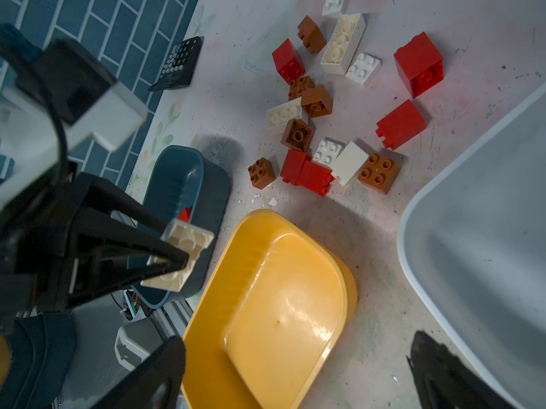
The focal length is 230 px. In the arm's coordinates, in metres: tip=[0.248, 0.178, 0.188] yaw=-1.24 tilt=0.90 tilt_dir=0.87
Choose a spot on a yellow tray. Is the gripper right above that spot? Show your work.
Yellow tray: at (277, 304)
Going straight down, the gripper lands at: (384, 305)
Error right in the picture: about -0.135 m
Error up in the picture: about -0.005 m
Picture right, in the arm's axes = (cos(yaw), sin(yaw)) = (cos(-1.24), sin(-1.24)) = (0.325, -0.946)
Picture up, in the arm's axes = (-sin(yaw), cos(yaw)) = (0.946, 0.325)
Move = error right * picture right + error up * picture up = -0.135 * (0.325, -0.946) + (-0.005) * (0.946, 0.325) = (-0.049, 0.126) m
Target = tip + move = (0.248, 0.178) + (-0.049, 0.126) = (0.199, 0.304) m
Distance to move = sqrt((-0.049)^2 + 0.126^2) = 0.135 m
Lined up (within 0.02 m)? 0.135 >= 0.02, so no
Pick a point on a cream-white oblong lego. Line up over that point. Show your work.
Cream-white oblong lego: at (366, 65)
Going straight down, the gripper lands at: (384, 305)
Error right in the picture: about 0.012 m (as if seen from straight overhead; perspective puts the point's pixel left of the landing spot)
Error up in the picture: about 0.265 m
Picture right, in the arm's axes = (cos(yaw), sin(yaw)) = (cos(-1.24), sin(-1.24)) = (0.325, -0.946)
Picture up, in the arm's axes = (-sin(yaw), cos(yaw)) = (0.946, 0.325)
Move = error right * picture right + error up * picture up = 0.012 * (0.325, -0.946) + 0.265 * (0.946, 0.325) = (0.255, 0.075) m
Target = tip + move = (0.248, 0.178) + (0.255, 0.075) = (0.503, 0.253) m
Distance to move = sqrt(0.255^2 + 0.075^2) = 0.266 m
Lined up before the move (within 0.02 m)? 0.266 >= 0.02, so no
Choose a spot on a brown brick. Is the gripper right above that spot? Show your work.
Brown brick: at (261, 172)
Going straight down, the gripper lands at: (384, 305)
Error right in the picture: about -0.151 m
Error up in the picture: about 0.168 m
Picture right, in the arm's axes = (cos(yaw), sin(yaw)) = (cos(-1.24), sin(-1.24)) = (0.325, -0.946)
Picture up, in the arm's axes = (-sin(yaw), cos(yaw)) = (0.946, 0.325)
Move = error right * picture right + error up * picture up = -0.151 * (0.325, -0.946) + 0.168 * (0.946, 0.325) = (0.110, 0.197) m
Target = tip + move = (0.248, 0.178) + (0.110, 0.197) = (0.358, 0.375) m
Distance to move = sqrt(0.110^2 + 0.197^2) = 0.226 m
Lined up (within 0.02 m)? 0.226 >= 0.02, so no
